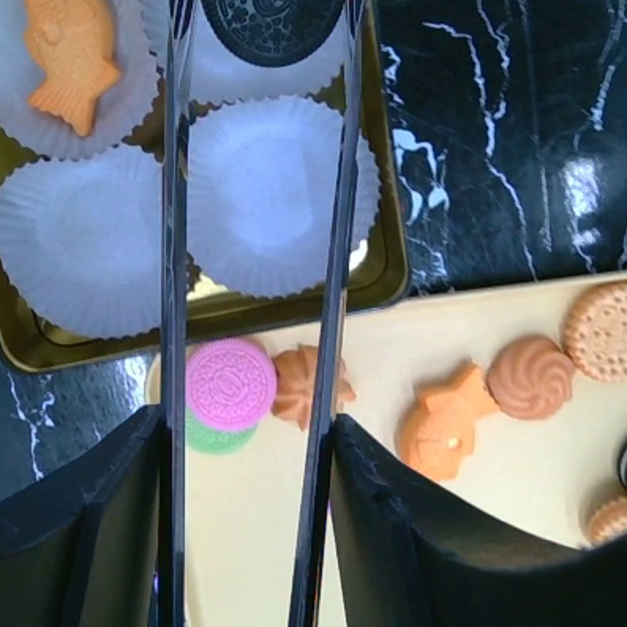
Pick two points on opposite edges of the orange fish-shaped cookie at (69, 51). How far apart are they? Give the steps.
Real size ≈ 3.3 cm
Edge pixels: (30, 54), (112, 48)
Size in pixels = √((112 - 30)² + (54 - 48)²) = 82 px
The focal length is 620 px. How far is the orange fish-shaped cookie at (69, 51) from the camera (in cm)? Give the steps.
Depth = focal length × real size / size in pixels = 620 × 3.3 / 82 = 25.0 cm
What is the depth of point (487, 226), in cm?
28.9
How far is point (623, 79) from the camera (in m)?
0.273
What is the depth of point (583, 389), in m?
0.307
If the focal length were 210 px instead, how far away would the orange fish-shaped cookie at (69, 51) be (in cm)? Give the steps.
Depth = focal length × real size / size in pixels = 210 × 3.3 / 82 = 8.5 cm
